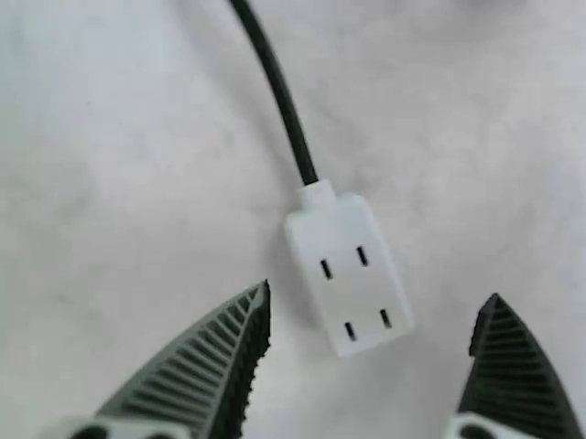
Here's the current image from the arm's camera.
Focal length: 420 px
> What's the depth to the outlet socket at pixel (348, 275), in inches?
Looks like 5.3 inches.
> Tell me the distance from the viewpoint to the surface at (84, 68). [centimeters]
12.5 centimeters.
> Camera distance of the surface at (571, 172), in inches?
Depth: 5.1 inches.
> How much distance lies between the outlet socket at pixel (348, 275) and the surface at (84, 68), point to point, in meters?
Approximately 0.103 meters.
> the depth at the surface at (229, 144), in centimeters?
The camera is 12.9 centimeters from the surface at (229, 144).
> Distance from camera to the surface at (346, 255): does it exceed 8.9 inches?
no
